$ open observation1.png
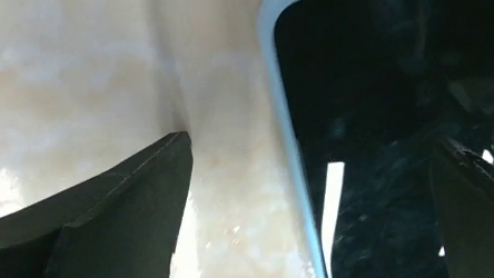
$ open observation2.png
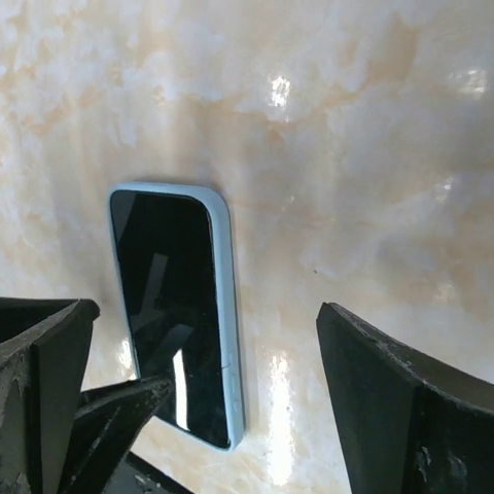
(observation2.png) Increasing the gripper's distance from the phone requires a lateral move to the right.
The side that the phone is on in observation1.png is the right.
